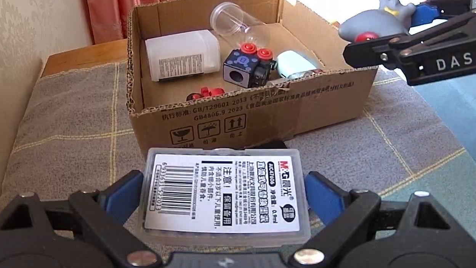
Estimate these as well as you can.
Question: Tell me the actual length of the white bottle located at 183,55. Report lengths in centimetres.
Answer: Around 8.2 centimetres long.

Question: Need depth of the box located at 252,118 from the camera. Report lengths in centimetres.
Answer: It's 25.6 centimetres away.

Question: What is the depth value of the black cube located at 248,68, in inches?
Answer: 12.4 inches.

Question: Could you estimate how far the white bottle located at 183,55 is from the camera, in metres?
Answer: Its depth is about 0.316 metres.

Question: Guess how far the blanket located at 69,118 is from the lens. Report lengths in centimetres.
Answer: The depth is 31.1 centimetres.

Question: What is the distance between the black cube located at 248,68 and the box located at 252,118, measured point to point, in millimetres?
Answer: Around 78 millimetres.

